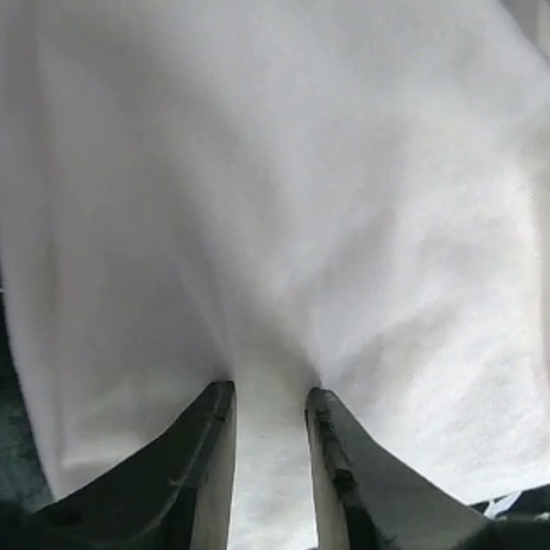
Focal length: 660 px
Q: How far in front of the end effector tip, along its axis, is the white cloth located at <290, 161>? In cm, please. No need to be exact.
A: 3 centimetres
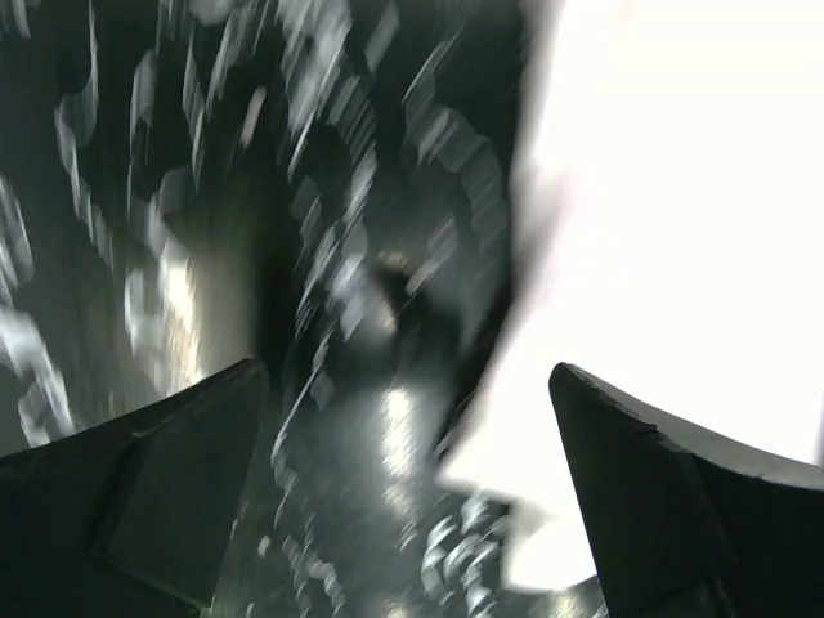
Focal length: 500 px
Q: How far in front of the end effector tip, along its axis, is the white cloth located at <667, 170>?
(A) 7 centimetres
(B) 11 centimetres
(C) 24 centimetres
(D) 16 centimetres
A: B
